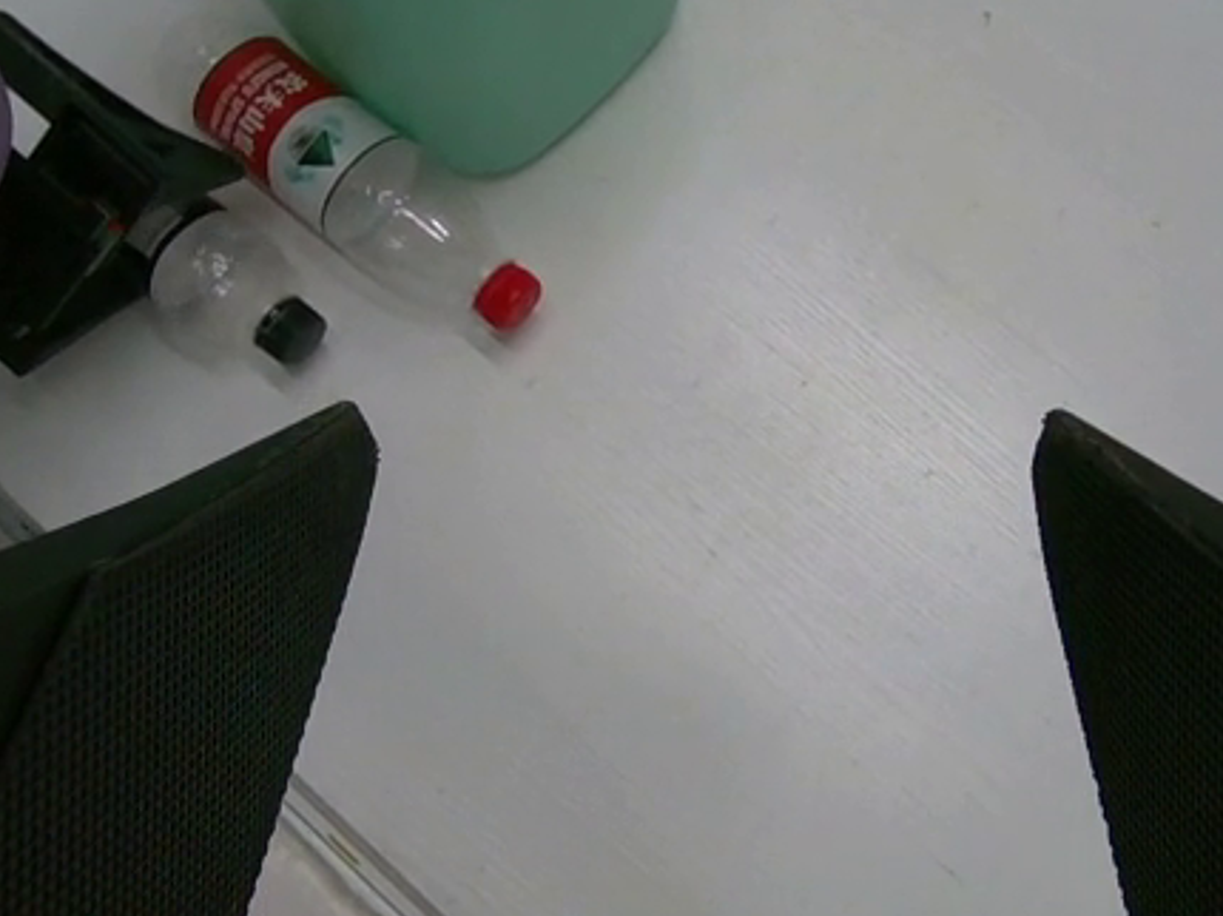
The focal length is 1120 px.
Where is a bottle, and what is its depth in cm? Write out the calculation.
Pixel: (311, 146)
Opposite edges: (310, 226), (388, 128)
Size in pixels = sqrt((388 - 310)^2 + (226 - 128)^2) = 125 px
Real size ≈ 6.0 cm
Distance = focal length * real size / size in pixels = 1120 * 6.0 / 125 = 53.8 cm
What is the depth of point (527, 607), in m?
0.529
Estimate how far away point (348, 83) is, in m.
0.545
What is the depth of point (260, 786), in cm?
11.6
